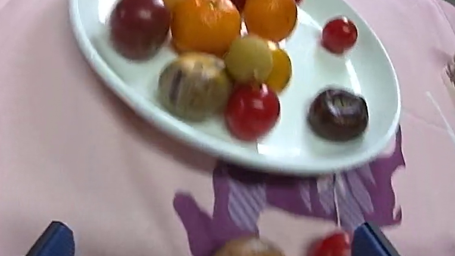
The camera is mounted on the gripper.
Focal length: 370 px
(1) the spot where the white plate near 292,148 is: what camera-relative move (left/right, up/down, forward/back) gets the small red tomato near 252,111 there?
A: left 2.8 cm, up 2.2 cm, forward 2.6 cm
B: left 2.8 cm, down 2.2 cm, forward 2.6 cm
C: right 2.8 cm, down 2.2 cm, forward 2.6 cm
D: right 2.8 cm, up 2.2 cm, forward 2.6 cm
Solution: C: right 2.8 cm, down 2.2 cm, forward 2.6 cm
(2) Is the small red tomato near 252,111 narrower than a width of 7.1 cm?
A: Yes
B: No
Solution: A: Yes
